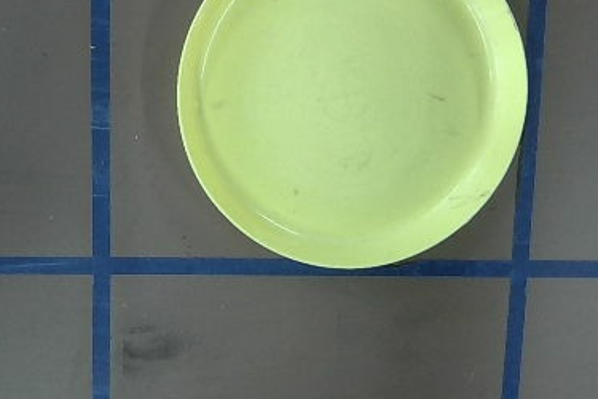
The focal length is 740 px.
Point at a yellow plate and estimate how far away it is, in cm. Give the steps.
Position in the image: (353, 91)
Endpoints: (177, 90), (527, 90)
Size in pixels = 527 - 177 = 350 px
Actual size: about 18.7 cm
Distance = focal length * actual size / size in pixels = 740 * 18.7 / 350 = 39.5 cm
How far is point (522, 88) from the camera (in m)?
0.40
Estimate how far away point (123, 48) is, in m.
0.40
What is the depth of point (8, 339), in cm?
41.7
